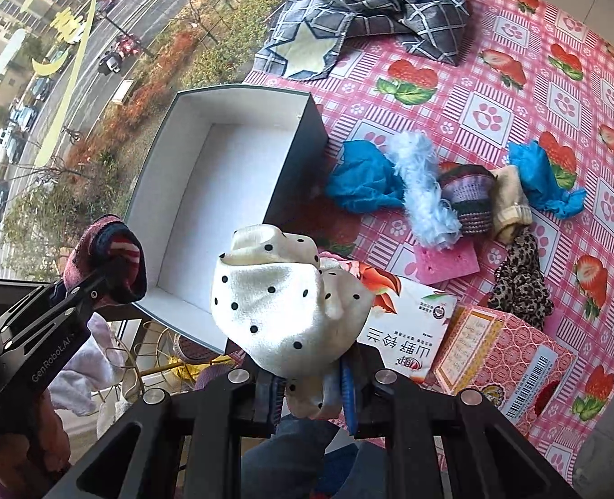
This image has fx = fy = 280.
The pink tablecloth near (513, 77) appears at a camera distance of 28 cm.
Seen from the camera, the star near (305, 50) lies at a depth of 35 cm.
Of the pink carton near (504, 358) and the pink sponge near (445, 263), the more remote from the camera is the pink sponge.
In terms of distance to the camera, between the tissue pack near (409, 327) and the cream polka-dot cloth near (287, 309) the larger belongs to the tissue pack.
The distance from the camera to the leopard-print cloth near (518, 277) comes out to 23 cm.
The distance between the lens and the spot at pixel (391, 355) is 24 cm.
From the lens, the spot at pixel (435, 284) is about 28 cm away.
